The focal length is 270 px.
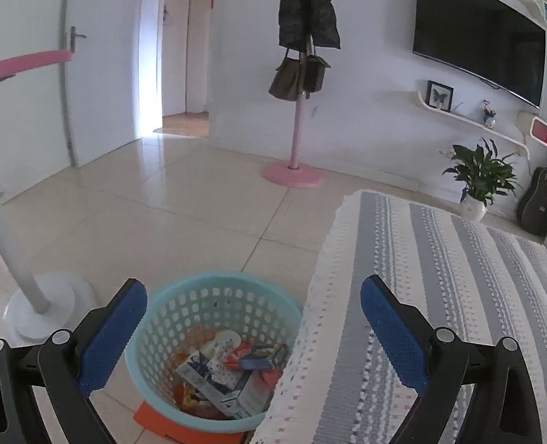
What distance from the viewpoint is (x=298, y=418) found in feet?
0.65

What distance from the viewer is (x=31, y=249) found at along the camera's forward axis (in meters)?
0.79

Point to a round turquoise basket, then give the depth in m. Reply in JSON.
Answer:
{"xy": [167, 410], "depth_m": 0.233}

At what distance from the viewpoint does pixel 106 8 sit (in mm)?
1161

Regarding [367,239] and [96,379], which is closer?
[96,379]

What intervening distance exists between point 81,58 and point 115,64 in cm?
35.3

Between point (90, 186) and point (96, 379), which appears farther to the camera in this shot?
point (90, 186)

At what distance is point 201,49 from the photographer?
2.71 m

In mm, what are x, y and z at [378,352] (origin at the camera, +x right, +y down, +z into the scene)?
(123, 151, 267)

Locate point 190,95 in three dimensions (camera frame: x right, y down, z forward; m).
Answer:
(-1.051, -1.626, 3.054)

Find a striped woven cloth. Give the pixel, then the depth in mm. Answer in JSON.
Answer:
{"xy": [449, 287], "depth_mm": 363}

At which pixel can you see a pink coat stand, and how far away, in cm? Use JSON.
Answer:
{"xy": [297, 127], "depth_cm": 147.2}

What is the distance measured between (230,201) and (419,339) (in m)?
1.28

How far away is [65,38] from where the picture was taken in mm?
994

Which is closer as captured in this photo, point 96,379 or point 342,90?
point 96,379

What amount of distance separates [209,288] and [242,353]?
0.12 m

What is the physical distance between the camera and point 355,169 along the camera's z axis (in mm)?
1734

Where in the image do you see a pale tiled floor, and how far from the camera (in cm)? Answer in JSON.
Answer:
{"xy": [167, 200], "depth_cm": 126.5}

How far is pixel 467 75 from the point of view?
3.837 ft

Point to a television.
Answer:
(475, 36)

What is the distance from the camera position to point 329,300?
1.113 feet

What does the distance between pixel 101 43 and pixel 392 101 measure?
2.04 metres
